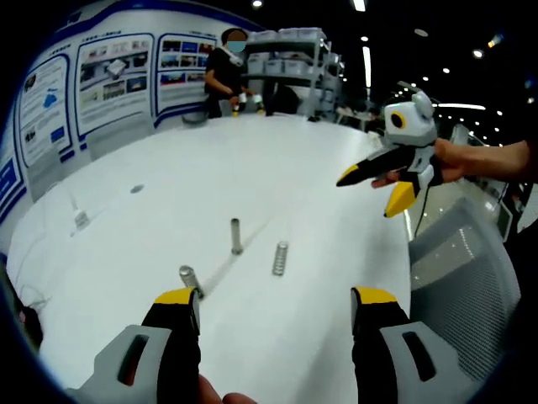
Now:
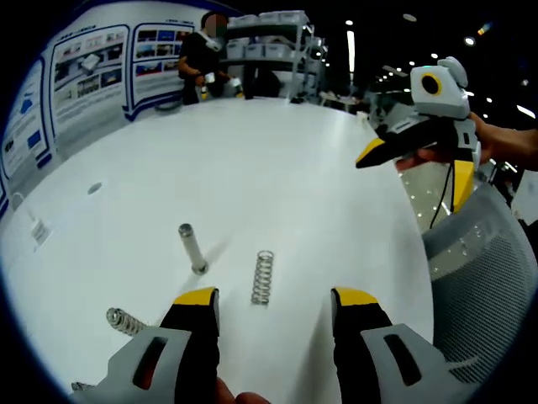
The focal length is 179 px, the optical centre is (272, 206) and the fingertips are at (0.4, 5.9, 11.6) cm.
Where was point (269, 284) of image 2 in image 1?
[284, 267]
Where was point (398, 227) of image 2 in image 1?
[387, 233]
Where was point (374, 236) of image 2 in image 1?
[365, 238]
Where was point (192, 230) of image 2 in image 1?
[238, 222]
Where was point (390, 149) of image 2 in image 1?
[364, 172]
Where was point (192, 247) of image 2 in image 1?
[236, 234]
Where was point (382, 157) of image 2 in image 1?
[358, 179]
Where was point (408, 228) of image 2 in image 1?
[396, 234]
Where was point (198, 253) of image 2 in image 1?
[239, 239]
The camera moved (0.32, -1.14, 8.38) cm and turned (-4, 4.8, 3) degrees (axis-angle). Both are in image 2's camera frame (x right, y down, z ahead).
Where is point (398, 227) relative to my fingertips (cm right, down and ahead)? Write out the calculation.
Same point in image 1: (387, 233)
Lens distortion: too large to triangulate
Depth by eye ≈ 22.8 cm
Right of the camera ≈ 19.8 cm
Down from the camera ≈ 3.3 cm
Offset = (right, down, depth) - fingertips = (19.8, 3.3, 22.8) - (0.4, 5.9, 11.6) = (19.4, -2.6, 11.2) cm
If I closed now, would that point be between the fingertips? no
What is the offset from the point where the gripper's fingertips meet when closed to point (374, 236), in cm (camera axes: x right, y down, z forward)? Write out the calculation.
Same point in image 1: (365, 238)
Lens distortion: large, but it mostly cancels out here
With the camera's turn undone = (365, 238) rotated by (4, -4.8, -3) degrees = (347, 220)
Shift in x = 347 - 374 = -27 px
Pixels from centre = 347 - 272 = 75 px
Depth = (focal length * move right - pixels from centre * move ahead) / shift = (179 * 0.32 - 75 * 8.38) / (-27) = (57.28 - 628.5) / (-27) = -571.22 / (-27) = 21.2 cm
Right of the camera ≈ 13.8 cm
Down from the camera ≈ 4.0 cm
Offset = (right, down, depth) - fingertips = (13.8, 4.0, 21.2) - (0.4, 5.9, 11.6) = (13.4, -1.9, 9.6) cm
If I closed now, would that point be between the fingertips? no
